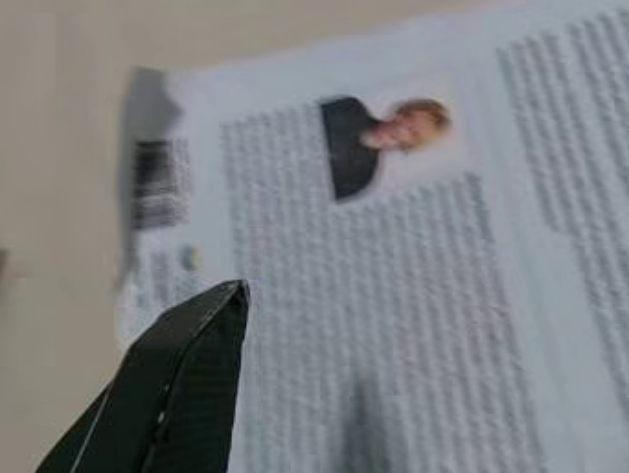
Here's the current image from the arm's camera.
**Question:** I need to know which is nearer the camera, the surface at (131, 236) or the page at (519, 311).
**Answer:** The page at (519, 311)

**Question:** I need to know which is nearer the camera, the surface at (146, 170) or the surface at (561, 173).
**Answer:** The surface at (561, 173)

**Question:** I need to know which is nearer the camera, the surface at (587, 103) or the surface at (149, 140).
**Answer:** The surface at (587, 103)

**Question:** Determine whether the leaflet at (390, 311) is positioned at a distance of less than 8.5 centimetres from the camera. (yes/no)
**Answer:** No

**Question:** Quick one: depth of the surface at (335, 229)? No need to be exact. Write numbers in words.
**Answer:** Nineteen centimetres

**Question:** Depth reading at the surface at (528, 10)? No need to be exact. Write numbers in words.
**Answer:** Twenty centimetres

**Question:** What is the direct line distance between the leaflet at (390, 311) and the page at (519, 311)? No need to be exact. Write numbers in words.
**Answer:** Three centimetres

